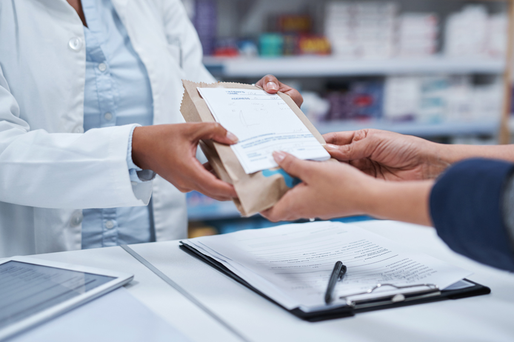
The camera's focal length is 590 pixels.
Compute the real length of the printed form located at (316,258). In cm, please. Leave out the unit.
36.9

Compute the real length of the clipboard clip located at (394,297). In cm, please. Leave out the unit.
11.4

Compute the real length of the black clipboard located at (344,309). In cm, please. Leave out the unit.
35.8

I'm curious how wide the brown paper bag located at (227,160) is. In cm, please. Leave out the unit.
12.7

Can you tell how far the black clipboard located at (344,309) is from the camera? In cm, please. Leave out the unit.
64.1

Estimate the distance from the camera to the brown paper bag located at (227,160). In cm, please. Leave out the unit.
71.8

